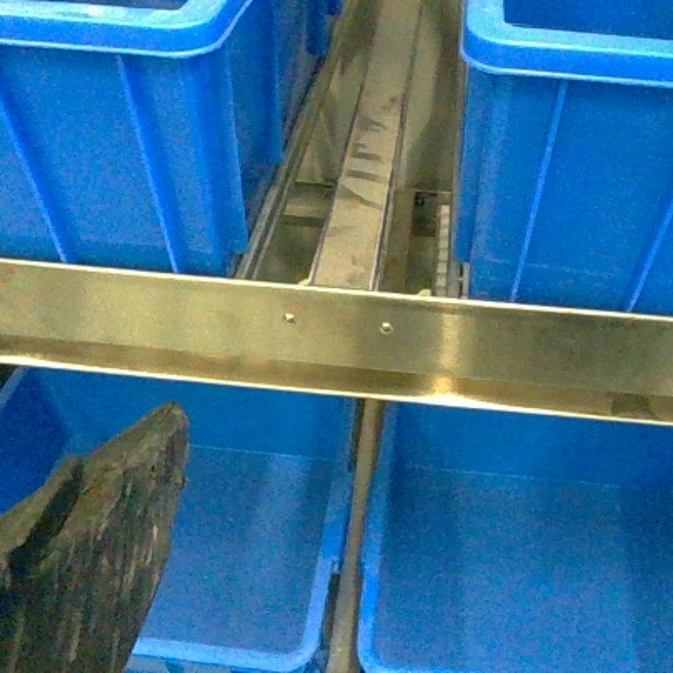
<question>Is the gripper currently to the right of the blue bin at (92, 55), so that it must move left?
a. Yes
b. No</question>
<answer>a</answer>
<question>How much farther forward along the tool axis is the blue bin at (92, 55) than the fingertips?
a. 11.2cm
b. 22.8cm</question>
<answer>b</answer>
